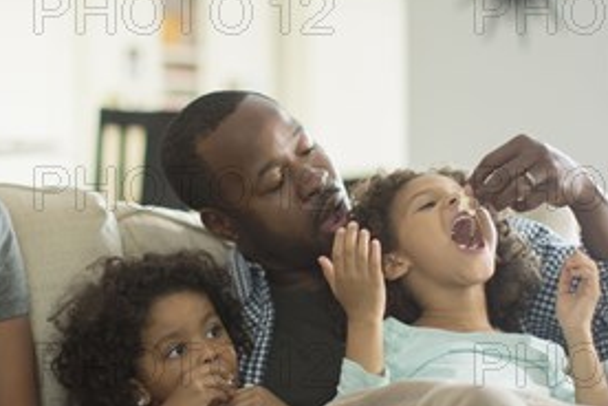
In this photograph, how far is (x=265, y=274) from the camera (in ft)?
7.39

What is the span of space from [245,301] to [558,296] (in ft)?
1.42

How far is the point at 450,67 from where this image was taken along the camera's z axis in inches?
207

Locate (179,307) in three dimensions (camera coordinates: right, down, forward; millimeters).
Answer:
(-167, 141, 2088)

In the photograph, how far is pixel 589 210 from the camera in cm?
218

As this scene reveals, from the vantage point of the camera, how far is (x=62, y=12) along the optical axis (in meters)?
8.53

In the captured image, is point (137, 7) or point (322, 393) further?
point (137, 7)

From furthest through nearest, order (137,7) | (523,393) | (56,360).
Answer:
1. (137,7)
2. (56,360)
3. (523,393)

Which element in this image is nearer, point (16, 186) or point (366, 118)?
point (16, 186)

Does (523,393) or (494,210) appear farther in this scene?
(494,210)

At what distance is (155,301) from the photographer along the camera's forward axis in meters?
2.09

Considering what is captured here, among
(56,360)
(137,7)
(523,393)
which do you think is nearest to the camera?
(523,393)

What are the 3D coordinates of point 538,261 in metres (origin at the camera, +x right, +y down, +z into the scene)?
(0.34, 0.08, 2.24)

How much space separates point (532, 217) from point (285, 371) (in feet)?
1.96

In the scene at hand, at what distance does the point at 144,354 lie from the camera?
2.07m

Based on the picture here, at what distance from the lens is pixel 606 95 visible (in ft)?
15.8

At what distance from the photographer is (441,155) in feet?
17.4

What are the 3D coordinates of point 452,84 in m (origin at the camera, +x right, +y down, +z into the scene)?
(0.50, -0.39, 5.26)

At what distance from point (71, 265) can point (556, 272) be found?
69cm

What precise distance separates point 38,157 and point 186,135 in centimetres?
581

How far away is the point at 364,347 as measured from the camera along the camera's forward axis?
78.4 inches

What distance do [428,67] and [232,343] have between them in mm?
3304

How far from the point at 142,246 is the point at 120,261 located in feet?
0.42
